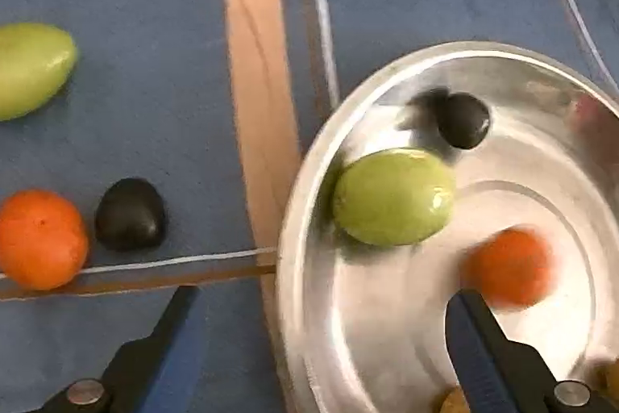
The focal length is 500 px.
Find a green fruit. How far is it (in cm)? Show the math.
Pixel: (392, 198)
Edge pixels: (392, 148), (392, 248)
Size in pixels = 248 − 148 = 100 px
Physical size ≈ 3.8 cm
Distance = focal length × physical size / size in pixels = 500 × 3.8 / 100 = 19.0 cm
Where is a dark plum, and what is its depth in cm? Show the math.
Pixel: (460, 120)
Edge pixels: (460, 92), (464, 149)
Size in pixels = √((464 − 460)² + (149 − 92)²) = 57 px
Physical size ≈ 2.6 cm
Distance = focal length × physical size / size in pixels = 500 × 2.6 / 57 = 22.8 cm
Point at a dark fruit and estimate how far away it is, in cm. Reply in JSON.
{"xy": [131, 214], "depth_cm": 16.5}
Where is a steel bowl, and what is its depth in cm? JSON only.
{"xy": [306, 370], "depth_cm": 14.9}
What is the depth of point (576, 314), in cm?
22.2
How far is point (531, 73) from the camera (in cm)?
23.2
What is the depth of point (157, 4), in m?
0.211
